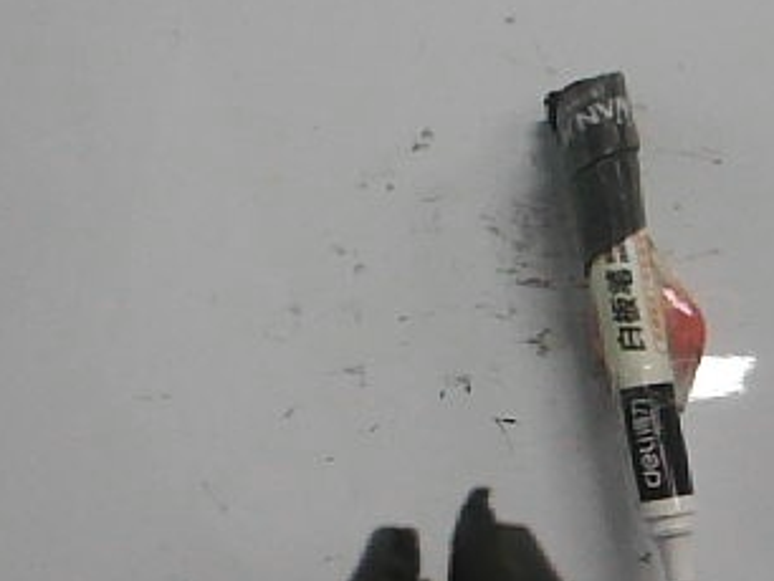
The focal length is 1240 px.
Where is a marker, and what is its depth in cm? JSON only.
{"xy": [631, 352], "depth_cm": 30.3}
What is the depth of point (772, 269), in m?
0.33
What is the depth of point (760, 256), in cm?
32.9
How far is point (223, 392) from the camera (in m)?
0.34
